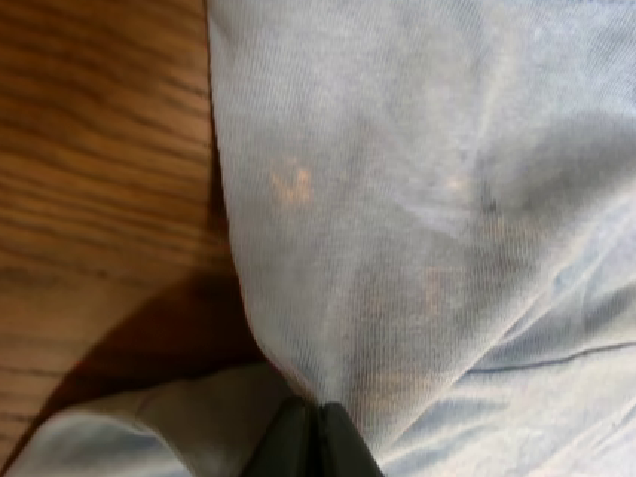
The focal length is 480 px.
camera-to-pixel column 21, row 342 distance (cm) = 11.2
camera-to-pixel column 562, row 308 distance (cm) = 14.5
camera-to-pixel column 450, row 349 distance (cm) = 13.0
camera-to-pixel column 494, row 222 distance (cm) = 13.0
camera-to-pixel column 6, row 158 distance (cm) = 9.9
